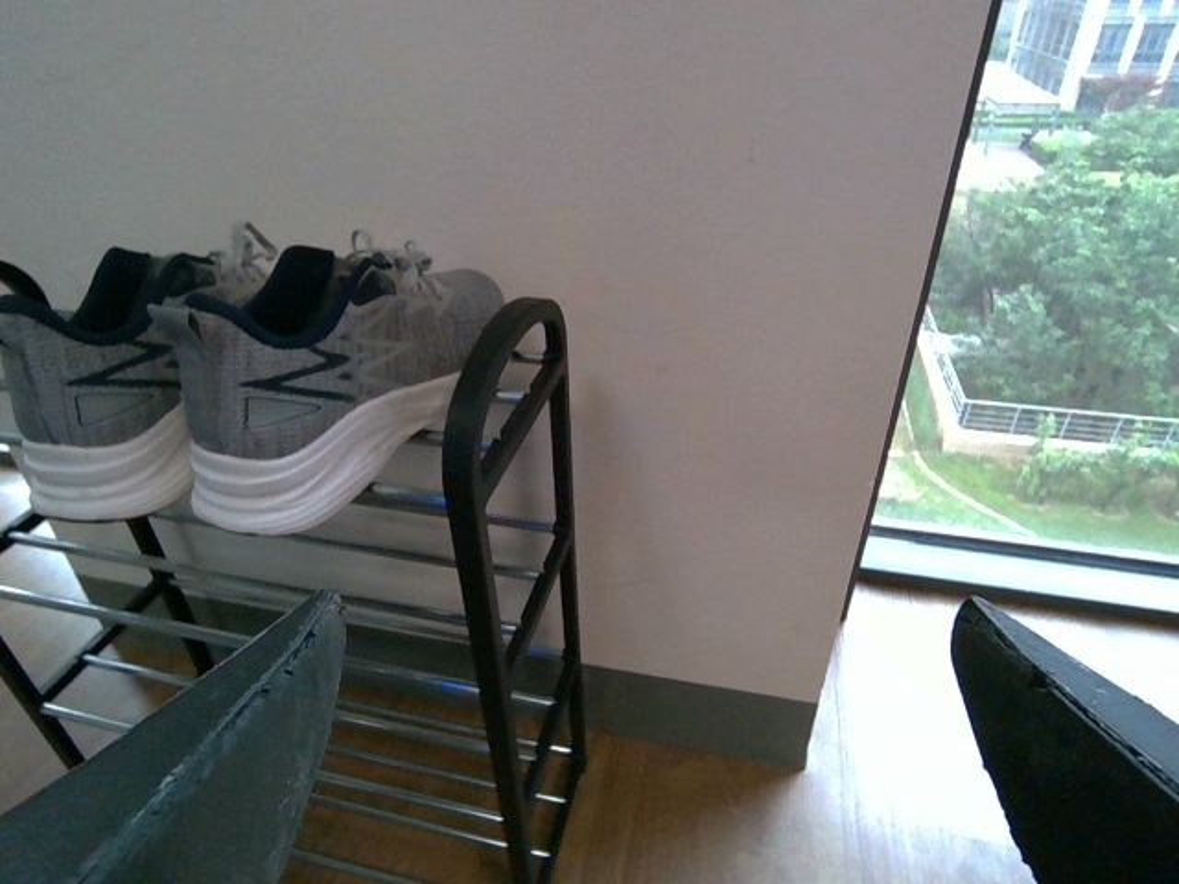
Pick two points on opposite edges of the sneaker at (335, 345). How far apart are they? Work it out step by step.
True size ≈ 12.4 cm
Edges: (316, 248), (364, 485)
Apparent size = √((364 - 316)² + (485 - 248)²) = 242 px
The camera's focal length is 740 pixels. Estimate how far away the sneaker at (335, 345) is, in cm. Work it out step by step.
Distance = focal length × true size / apparent size = 740 × 12.4 / 242 = 37.9 cm
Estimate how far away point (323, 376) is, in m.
0.359
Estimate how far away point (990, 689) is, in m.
0.090
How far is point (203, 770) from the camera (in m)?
0.068
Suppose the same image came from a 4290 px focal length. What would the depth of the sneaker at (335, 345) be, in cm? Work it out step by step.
Distance = focal length × true size / apparent size = 4290 × 12.4 / 242 = 219.8 cm
